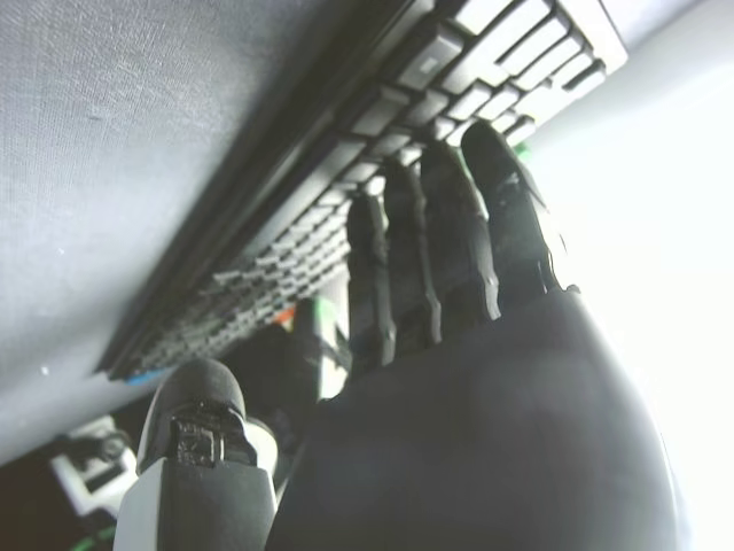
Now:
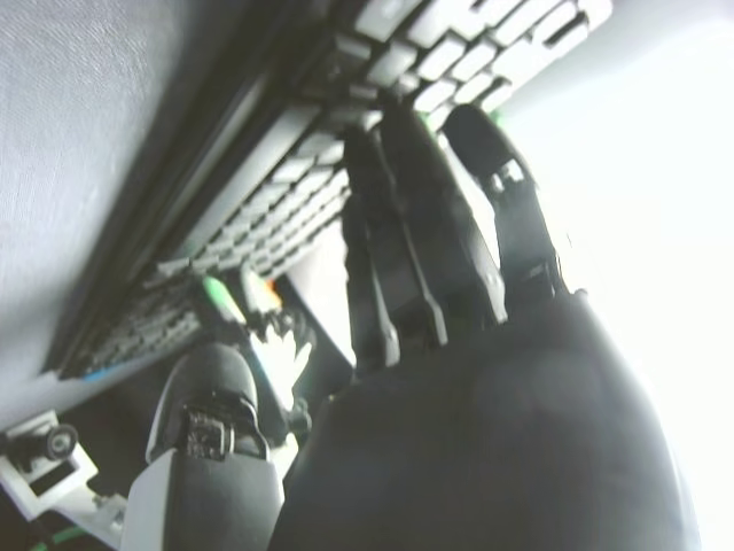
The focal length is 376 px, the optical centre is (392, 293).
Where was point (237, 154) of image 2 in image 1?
[293, 181]
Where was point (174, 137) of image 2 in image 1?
[242, 165]
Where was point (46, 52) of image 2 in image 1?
[161, 100]
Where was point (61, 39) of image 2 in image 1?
[173, 91]
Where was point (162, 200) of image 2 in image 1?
[226, 218]
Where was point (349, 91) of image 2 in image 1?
[390, 129]
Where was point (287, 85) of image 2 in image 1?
[339, 126]
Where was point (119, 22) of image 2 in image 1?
[216, 78]
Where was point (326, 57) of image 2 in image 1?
[373, 104]
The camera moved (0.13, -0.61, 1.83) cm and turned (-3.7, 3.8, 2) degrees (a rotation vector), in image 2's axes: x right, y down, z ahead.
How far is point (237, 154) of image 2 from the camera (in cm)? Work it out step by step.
Match in image 1: (293, 181)
Lens distortion: small
With the camera's turn undone = (293, 181) rotated by (3.7, -3.8, -2) degrees = (259, 156)
Parallax in x = 259 - 237 = 22 px
Pixels from centre = 259 - 392 = -133 px
Depth = (focal length · move right - pixels from centre · move ahead) / parallax = (376 · 0.13 - (-133) · 1.83) / 22 = (48.88 - (-243.39)) / 22 = 292.27 / 22 = 13.3 cm
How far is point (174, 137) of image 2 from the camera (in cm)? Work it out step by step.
Match in image 1: (242, 165)
Lens distortion: small
With the camera's turn undone = (242, 165) rotated by (3.7, -3.8, -2) degrees = (203, 139)
Parallax in x = 203 - 174 = 29 px
Pixels from centre = 203 - 392 = -189 px
Depth = (focal length · move right - pixels from centre · move ahead) / parallax = (376 · 0.13 - (-189) · 1.83) / 29 = (48.88 - (-345.87)) / 29 = 394.75 / 29 = 13.6 cm
